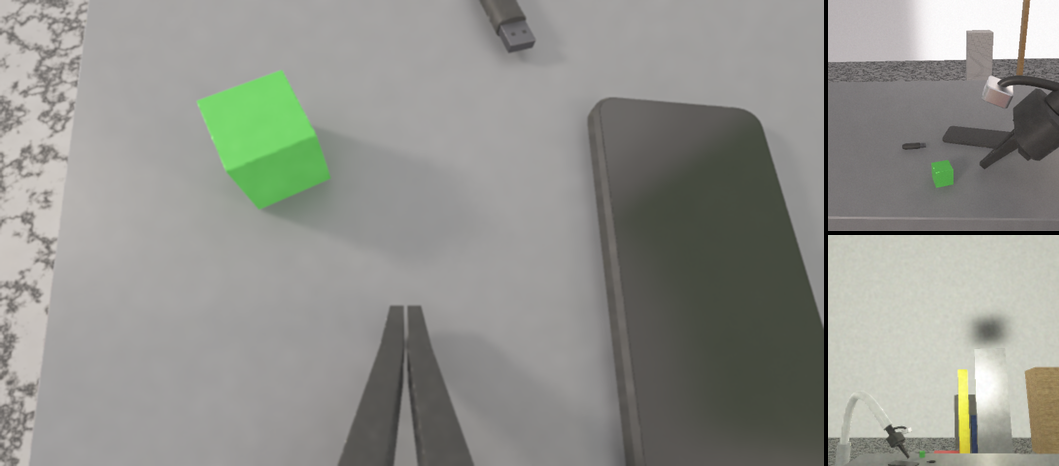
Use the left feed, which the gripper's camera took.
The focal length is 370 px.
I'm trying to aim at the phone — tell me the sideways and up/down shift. 10.0 cm to the right, then 0.7 cm up
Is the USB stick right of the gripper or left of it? right
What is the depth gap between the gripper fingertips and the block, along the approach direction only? 1.6 cm
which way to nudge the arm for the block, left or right left
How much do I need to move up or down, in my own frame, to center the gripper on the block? 5.6 cm up
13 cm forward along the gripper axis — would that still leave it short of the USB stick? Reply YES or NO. NO
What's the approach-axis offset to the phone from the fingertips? 0.6 cm
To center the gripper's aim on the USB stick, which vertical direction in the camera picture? up
